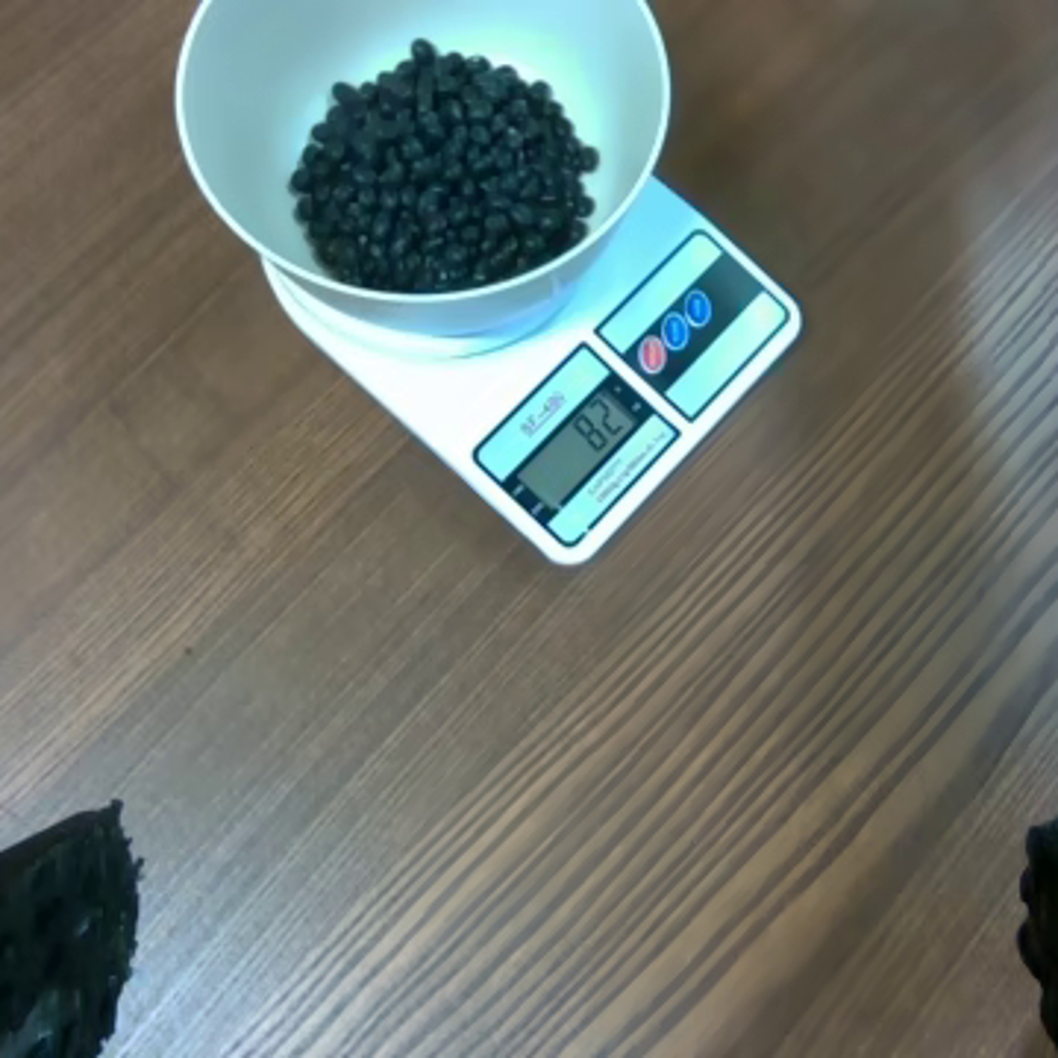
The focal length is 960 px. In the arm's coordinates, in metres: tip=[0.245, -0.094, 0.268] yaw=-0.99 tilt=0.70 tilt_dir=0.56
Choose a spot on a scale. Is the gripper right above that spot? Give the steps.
Scale: at (627, 398)
Going straight down, the gripper lands at: (582, 792)
Error right in the picture ≈ 0.016 m
Error up in the picture ≈ 0.155 m
Picture right, in the arm's axes = (cos(yaw), sin(yaw)) = (cos(-0.99), sin(-0.99)) = (0.549, -0.836)
Picture up, in the arm's axes = (-sin(yaw), cos(yaw)) = (0.836, 0.549)
Move = error right * picture right + error up * picture up = 0.016 * (0.549, -0.836) + 0.155 * (0.836, 0.549) = (0.138, 0.072) m
New position = tip + move = (0.245, -0.094) + (0.138, 0.072) = (0.383, -0.022) m
Distance to move = sqrt(0.138^2 + 0.072^2) = 0.156 m
Lined up (within 0.02 m)? 0.156 >= 0.02, so no
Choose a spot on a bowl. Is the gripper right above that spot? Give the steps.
Bowl: at (427, 148)
Going straight down, the gripper lands at: (582, 792)
Error right in the picture ≈ -0.065 m
Error up in the picture ≈ 0.244 m
Picture right, in the arm's axes = (cos(yaw), sin(yaw)) = (cos(-0.99), sin(-0.99)) = (0.549, -0.836)
Picture up, in the arm's axes = (-sin(yaw), cos(yaw)) = (0.836, 0.549)
Move = error right * picture right + error up * picture up = -0.065 * (0.549, -0.836) + 0.244 * (0.836, 0.549) = (0.168, 0.188) m
New position = tip + move = (0.245, -0.094) + (0.168, 0.188) = (0.413, 0.094) m
Distance to move = sqrt(0.168^2 + 0.188^2) = 0.252 m
Lined up (within 0.02 m)? 0.252 >= 0.02, so no
